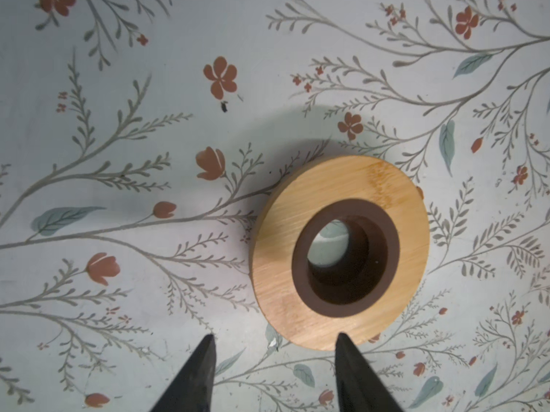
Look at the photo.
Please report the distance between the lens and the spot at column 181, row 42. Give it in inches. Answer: 4.5 inches
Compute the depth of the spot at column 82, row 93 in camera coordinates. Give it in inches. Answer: 4.3 inches
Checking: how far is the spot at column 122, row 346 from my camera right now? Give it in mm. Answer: 135 millimetres
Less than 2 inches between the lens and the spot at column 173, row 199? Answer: nope
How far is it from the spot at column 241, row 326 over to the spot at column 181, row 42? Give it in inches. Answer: 5.8 inches
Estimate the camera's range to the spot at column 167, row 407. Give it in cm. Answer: 6.2 centimetres
